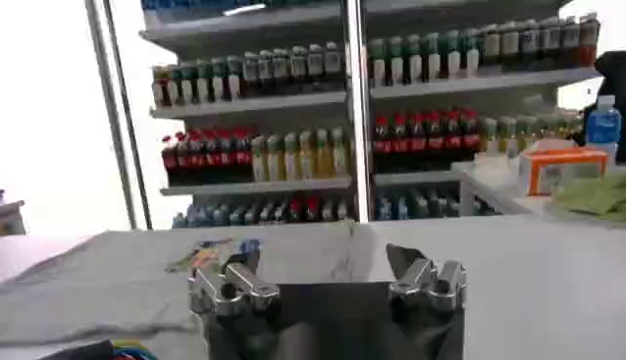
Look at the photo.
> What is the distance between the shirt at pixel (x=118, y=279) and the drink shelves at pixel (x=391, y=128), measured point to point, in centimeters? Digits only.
114.3
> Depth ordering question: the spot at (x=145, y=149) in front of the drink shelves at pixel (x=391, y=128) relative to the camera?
no
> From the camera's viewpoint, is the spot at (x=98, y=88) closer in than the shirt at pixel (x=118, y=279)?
no
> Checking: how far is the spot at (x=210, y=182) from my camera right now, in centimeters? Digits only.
148.6
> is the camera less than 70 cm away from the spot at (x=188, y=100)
no
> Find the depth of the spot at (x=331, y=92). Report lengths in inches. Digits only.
54.5
